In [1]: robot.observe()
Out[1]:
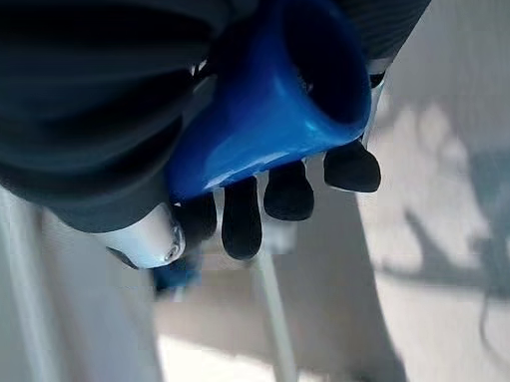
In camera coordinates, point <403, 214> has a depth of 53.0 centimeters.
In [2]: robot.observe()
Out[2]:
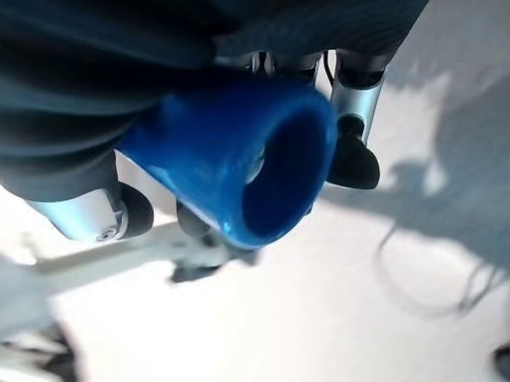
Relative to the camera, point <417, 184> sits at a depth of 42.9 centimeters.
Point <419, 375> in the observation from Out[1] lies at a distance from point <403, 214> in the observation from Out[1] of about 28.5 centimeters.
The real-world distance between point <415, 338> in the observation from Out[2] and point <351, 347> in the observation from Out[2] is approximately 10.4 centimeters.
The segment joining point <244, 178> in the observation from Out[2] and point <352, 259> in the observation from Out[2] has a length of 45.6 centimeters.
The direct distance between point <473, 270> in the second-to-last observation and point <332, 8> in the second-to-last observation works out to 52.8 centimeters.
